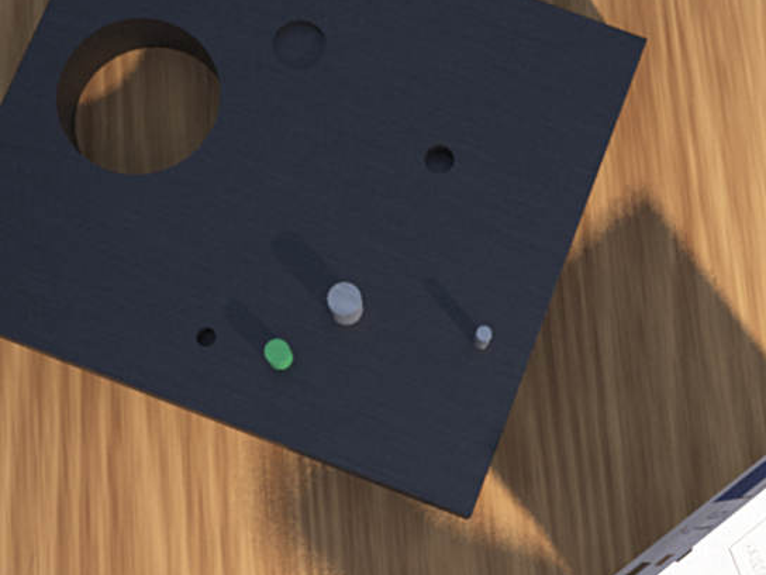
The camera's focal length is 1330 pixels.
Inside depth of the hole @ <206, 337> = 1.0 cm
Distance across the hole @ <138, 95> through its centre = 5.3 cm
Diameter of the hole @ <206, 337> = 0.6 cm
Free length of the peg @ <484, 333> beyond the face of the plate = 1.6 cm
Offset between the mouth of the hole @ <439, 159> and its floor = 0.8 cm
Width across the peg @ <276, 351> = 0.7 cm
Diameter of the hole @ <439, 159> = 1.0 cm
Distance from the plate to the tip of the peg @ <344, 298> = 1.7 cm
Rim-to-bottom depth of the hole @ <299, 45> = 0.4 cm
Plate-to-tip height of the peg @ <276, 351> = 1.2 cm
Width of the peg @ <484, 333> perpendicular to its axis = 0.4 cm
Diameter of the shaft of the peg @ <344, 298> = 1.0 cm
